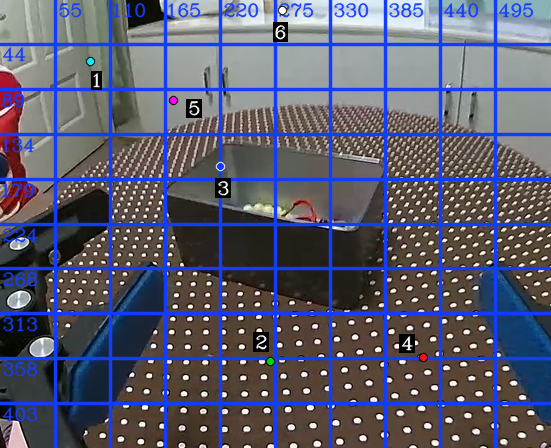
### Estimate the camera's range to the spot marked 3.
1.1 ft.

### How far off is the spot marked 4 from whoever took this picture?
0.7 ft.

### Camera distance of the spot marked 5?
4.4 ft.

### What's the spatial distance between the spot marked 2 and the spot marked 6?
5.0 ft.

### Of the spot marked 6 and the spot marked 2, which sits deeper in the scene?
The spot marked 6.

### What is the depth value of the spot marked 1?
6.8 ft.

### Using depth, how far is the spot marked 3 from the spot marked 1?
7.4 ft.

